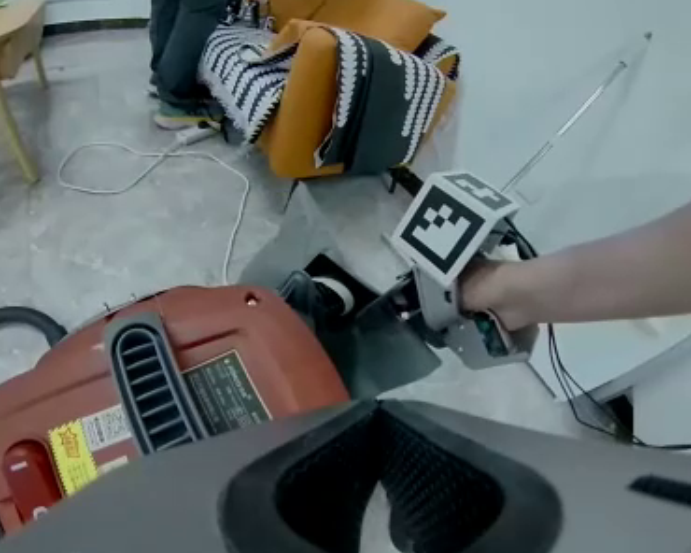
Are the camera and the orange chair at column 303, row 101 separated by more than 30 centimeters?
Yes.
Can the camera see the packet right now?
No.
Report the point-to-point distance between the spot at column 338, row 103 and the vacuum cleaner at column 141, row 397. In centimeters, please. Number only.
68.7
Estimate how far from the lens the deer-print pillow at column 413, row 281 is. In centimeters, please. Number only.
Deer-print pillow not visible.
